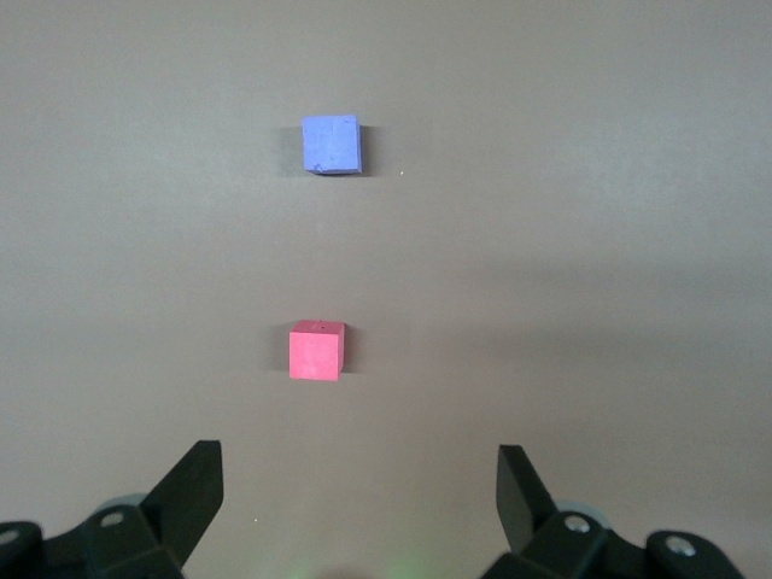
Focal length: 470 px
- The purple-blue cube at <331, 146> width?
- That'd be about 6.6 cm.
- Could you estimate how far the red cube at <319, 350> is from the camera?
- I'd say 57.0 cm.
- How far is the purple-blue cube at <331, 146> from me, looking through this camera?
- About 52.5 cm.
